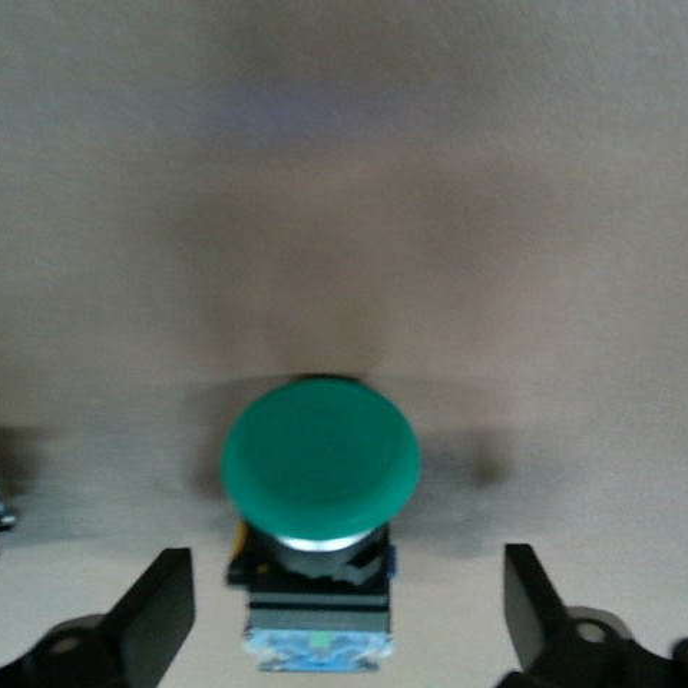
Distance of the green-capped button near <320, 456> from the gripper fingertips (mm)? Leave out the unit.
71
